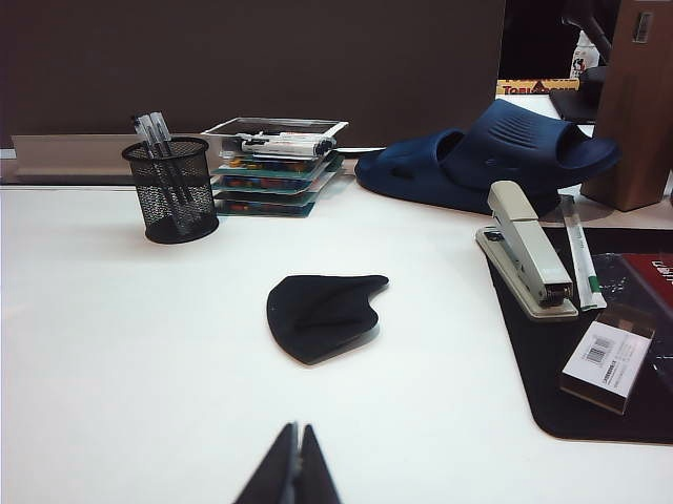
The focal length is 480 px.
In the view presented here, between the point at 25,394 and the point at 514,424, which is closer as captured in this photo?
the point at 514,424

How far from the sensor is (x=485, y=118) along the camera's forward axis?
1.789 feet

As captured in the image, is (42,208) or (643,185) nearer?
(643,185)

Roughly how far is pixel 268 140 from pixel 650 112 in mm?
447

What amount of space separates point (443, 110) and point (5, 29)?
0.701 m

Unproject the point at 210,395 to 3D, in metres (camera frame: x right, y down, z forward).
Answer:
(-0.090, 0.099, 0.328)

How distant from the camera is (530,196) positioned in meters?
0.541

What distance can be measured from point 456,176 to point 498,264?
15.8cm

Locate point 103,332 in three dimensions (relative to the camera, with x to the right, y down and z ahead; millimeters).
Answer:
(-198, 68, 398)

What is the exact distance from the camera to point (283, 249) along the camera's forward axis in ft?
1.685

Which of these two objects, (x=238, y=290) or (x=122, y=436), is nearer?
(x=122, y=436)

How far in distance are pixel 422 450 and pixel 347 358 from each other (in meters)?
0.094

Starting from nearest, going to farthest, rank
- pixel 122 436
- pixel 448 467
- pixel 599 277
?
pixel 448 467
pixel 122 436
pixel 599 277

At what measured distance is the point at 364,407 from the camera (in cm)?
31.1

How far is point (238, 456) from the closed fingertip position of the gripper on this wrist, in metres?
0.212

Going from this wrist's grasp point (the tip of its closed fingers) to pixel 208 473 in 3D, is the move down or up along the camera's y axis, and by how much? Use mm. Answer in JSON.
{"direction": "down", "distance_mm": 90}

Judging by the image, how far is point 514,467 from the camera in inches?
10.56

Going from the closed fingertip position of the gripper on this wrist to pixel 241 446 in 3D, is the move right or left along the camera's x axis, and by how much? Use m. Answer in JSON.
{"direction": "left", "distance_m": 0.052}

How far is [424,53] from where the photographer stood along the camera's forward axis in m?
0.689

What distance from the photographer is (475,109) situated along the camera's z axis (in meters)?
0.719

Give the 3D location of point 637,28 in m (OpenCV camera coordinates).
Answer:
(0.308, -0.232, 0.499)

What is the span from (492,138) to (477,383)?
0.311 metres

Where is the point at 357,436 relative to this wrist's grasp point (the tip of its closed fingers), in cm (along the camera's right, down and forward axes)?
(1.8, 7.6, 19.6)

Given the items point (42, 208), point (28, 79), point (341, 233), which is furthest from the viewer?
point (28, 79)

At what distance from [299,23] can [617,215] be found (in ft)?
1.627

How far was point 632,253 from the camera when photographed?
46.3cm

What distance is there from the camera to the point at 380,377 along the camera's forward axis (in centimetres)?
33.5
